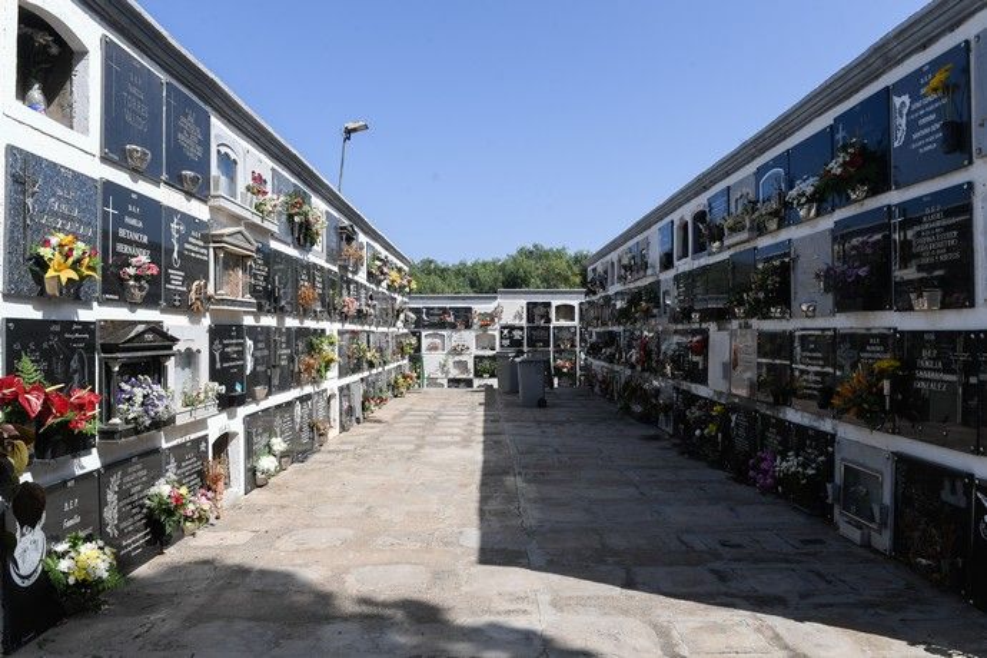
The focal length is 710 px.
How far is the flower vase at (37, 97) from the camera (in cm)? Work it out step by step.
Opposite edges: (36, 81), (36, 111)
True size ≈ 27.7 cm
Size in pixels = 111 - 81 = 30 px
Distance = focal length × true size / size in pixels = 710 × 27.7 / 30 = 655.6 cm
